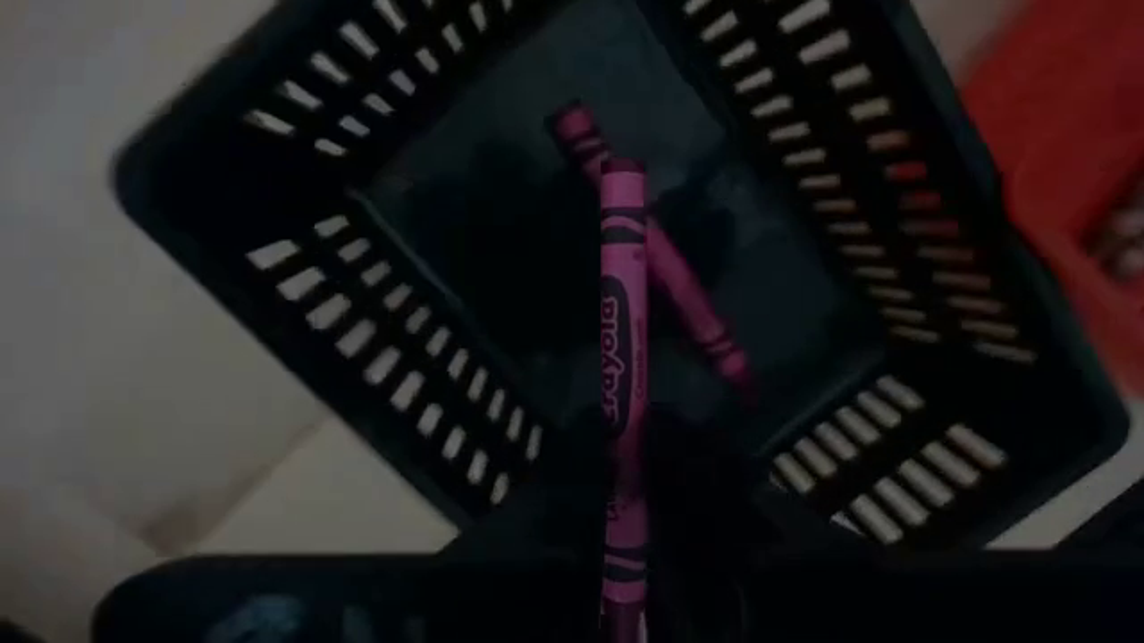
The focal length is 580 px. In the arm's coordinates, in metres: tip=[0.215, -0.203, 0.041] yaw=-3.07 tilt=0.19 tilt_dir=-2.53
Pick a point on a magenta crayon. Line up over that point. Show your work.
Magenta crayon: pixel (633, 374)
Spot straight below the gripper: (586, 355)
Offset right in the image ≈ -0.002 m
Offset up in the image ≈ 0.013 m, ignoring height (the point only appears below the landing spot because of the viewpoint)
Image right, in the arm's axes = (cos(yaw), sin(yaw)) = (cos(-3.07), sin(-3.07)) = (-0.997, -0.072)
Image up, in the arm's axes = (-sin(yaw), cos(yaw)) = (0.072, -0.997)
Move = offset right × image right + offset up × image up = -0.002 × (-0.997, -0.072) + 0.013 × (0.072, -0.997) = (0.003, -0.013) m
New position = tip + move = (0.215, -0.203) + (0.003, -0.013) = (0.218, -0.216) m
Distance to move = √(0.003² + (-0.013)²) = 0.013 m
Lined up already (within 0.02 m)? 0.013 < 0.02, so yes
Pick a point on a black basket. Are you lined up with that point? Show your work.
Black basket: pixel (942, 411)
Spot straight below the gripper: (586, 355)
Offset right in the image ≈ 0.084 m
Offset up in the image ≈ -0.010 m
Image right, in the arm's axes = (cos(yaw), sin(yaw)) = (cos(-3.07), sin(-3.07)) = (-0.997, -0.072)
Image up, in the arm's axes = (-sin(yaw), cos(yaw)) = (0.072, -0.997)
Move = offset right × image right + offset up × image up = 0.084 × (-0.997, -0.072) + (-0.010) × (0.072, -0.997) = (-0.084, 0.004) m
New position = tip + move = (0.215, -0.203) + (-0.084, 0.004) = (0.131, -0.199) m
Distance to move = √((-0.084)² + 0.004²) = 0.084 m
Lined up (within 0.02 m)? 0.084 ≥ 0.02, so no
